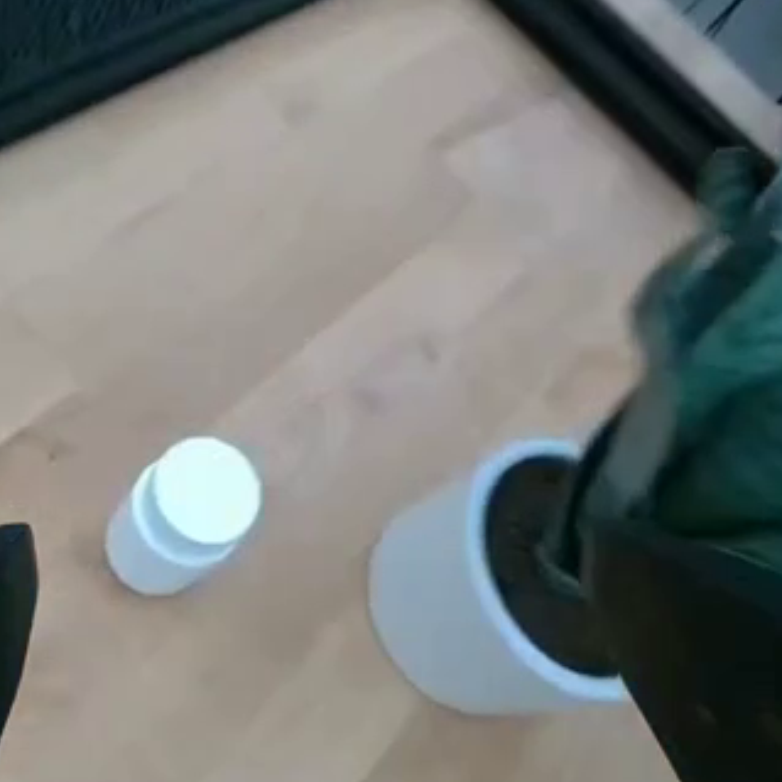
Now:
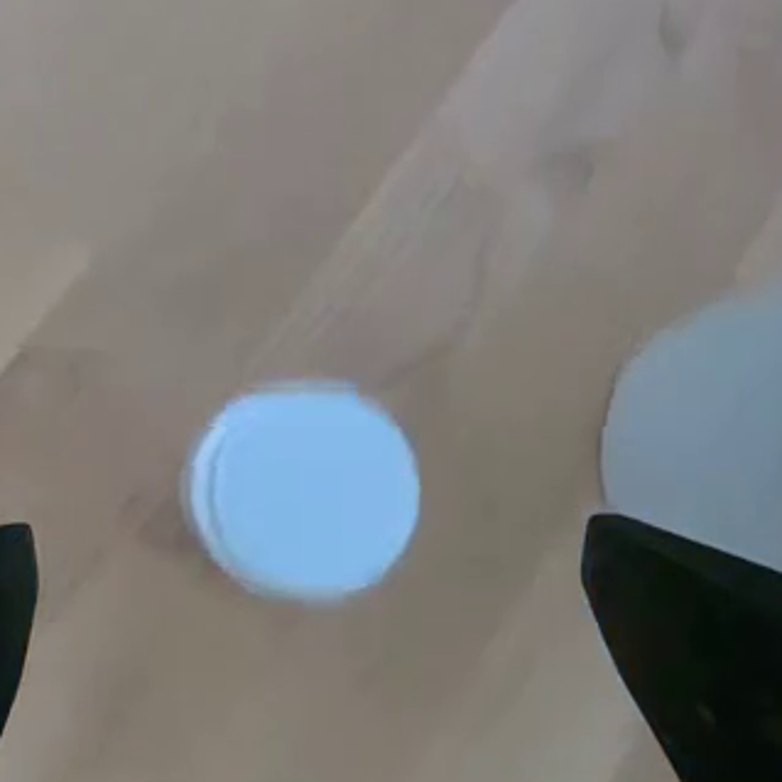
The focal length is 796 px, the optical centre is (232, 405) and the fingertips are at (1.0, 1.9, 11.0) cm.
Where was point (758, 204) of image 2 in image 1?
[470, 453]
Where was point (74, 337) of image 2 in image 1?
[57, 429]
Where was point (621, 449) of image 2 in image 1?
[380, 574]
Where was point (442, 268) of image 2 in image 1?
[288, 440]
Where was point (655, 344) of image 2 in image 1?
[404, 513]
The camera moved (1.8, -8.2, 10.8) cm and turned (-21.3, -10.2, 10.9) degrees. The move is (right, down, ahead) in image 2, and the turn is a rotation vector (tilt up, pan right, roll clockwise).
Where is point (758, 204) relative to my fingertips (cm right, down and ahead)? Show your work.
In image 1: (470, 453)
Lens distortion: small
Without the rotation = (470, 453) rotated by (21.3, 10.2, -10.9) degrees = (631, 72)
Shift in y = 72 - 204 = -132 px
Pixels from centre = 72 - 405 = -333 px
Depth = (focal length × move down - pixels from centre × move ahead) / shift = (796 × (-8.2) - (-333) × 10.8) / (-132) = (-6527.2 - (-3596.4)) / (-132) = -2930.8 / (-132) = 22.2 cm
Right of the camera ≈ 14.9 cm
Down from the camera ≈ -5.7 cm
From the fingertips = (right, down, depth) - fingertips = (14.9, -5.7, 22.2) - (1.0, 1.9, 11.0) = (13.9, -7.6, 11.2) cm
Is that point where the fingertips would close? no
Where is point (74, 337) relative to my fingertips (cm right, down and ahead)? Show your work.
In image 1: (57, 429)
Lens distortion: small
Without the rotation = (57, 429) rotated by (21.3, 10.2, -10.9) degrees = (176, 147)
Shift in y = 147 - 337 = -190 px
Pixels from centre = 147 - 405 = -258 px
Depth = (focal length × move down - pixels from centre × move ahead) / shift = (796 × (-8.2) - (-258) × 10.8) / (-190) = (-6527.2 - (-2786.4)) / (-190) = -3740.8 / (-190) = 19.7 cm
Right of the camera = (x - centre x) × depth / focal length = (74 - 232) × 19.7 / 796 = -3.9 cm
Down from the camera = (y - centre y) × depth / focal length = (337 - 405) × 19.7 / 796 = -1.7 cm
From the fingertips = (right, down, depth) - fingertips = (-3.9, -1.7, 19.7) - (1.0, 1.9, 11.0) = (-4.9, -3.6, 8.7) cm
Is that point where the fingertips would close? no
